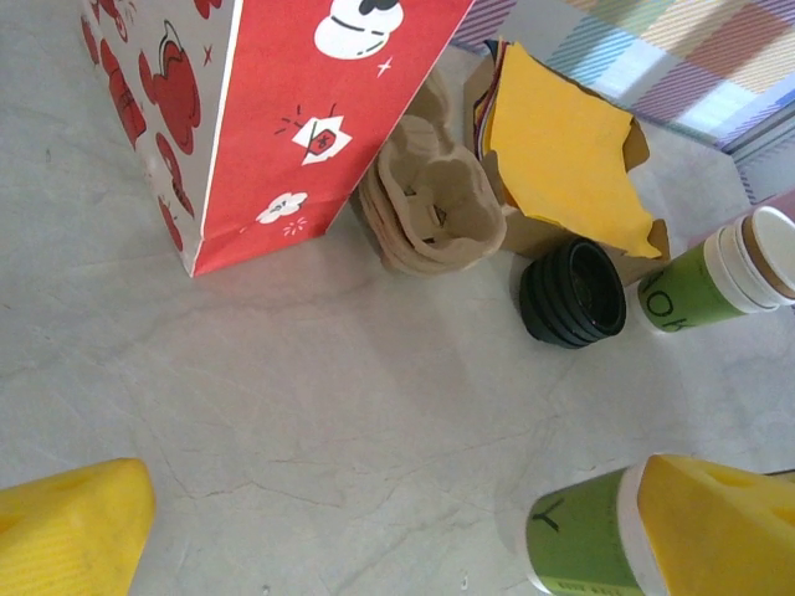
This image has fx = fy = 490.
### Panning which way, left or right, would carry the red paper bag at 257,106 out of view before it ever reaches the centre?
right

### Suppose the picture is rotated 360 degrees. Which side of the gripper would the paper cup at 586,543 then be on, left or right?
right

